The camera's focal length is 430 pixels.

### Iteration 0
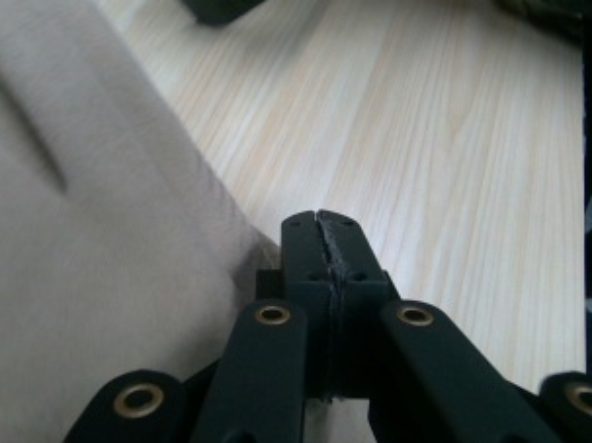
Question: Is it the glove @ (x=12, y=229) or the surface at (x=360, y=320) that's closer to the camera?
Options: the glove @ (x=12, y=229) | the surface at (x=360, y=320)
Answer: the surface at (x=360, y=320)

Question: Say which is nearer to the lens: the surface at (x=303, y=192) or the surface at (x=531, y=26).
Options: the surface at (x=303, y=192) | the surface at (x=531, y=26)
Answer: the surface at (x=303, y=192)


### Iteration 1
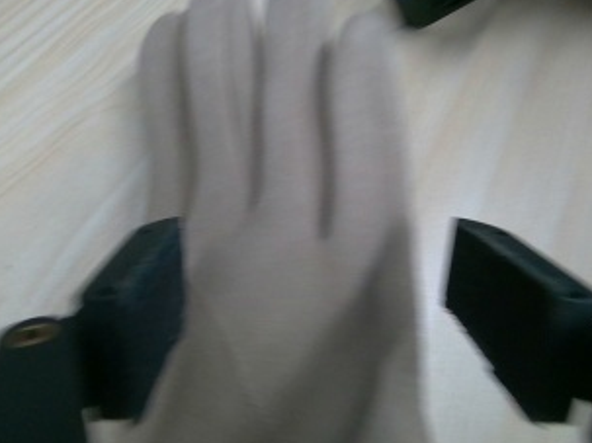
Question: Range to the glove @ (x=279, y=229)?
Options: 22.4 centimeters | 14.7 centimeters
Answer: 14.7 centimeters

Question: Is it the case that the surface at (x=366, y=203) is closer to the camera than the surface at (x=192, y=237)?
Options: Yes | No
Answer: No

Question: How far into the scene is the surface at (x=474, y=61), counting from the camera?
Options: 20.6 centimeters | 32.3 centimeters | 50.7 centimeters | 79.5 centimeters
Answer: 20.6 centimeters


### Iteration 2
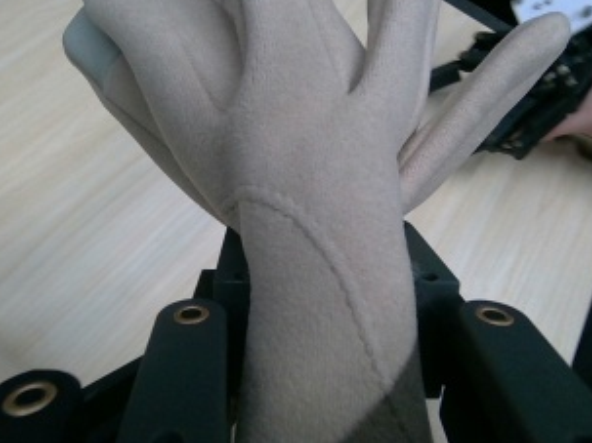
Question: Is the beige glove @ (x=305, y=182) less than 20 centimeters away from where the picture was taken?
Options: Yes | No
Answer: Yes

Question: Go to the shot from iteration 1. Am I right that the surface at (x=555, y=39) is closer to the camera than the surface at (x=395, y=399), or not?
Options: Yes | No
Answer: No

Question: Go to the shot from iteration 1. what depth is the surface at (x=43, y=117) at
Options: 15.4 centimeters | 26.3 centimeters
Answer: 15.4 centimeters

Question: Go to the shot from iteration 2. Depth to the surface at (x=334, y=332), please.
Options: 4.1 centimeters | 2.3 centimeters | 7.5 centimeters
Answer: 7.5 centimeters

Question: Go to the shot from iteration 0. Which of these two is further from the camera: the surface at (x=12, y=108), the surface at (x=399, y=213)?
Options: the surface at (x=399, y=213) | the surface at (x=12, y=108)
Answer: the surface at (x=399, y=213)

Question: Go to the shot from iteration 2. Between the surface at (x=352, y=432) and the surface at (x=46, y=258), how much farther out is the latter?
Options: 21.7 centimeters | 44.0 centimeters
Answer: 21.7 centimeters

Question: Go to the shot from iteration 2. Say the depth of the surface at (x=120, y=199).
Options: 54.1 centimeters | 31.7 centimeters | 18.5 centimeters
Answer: 31.7 centimeters

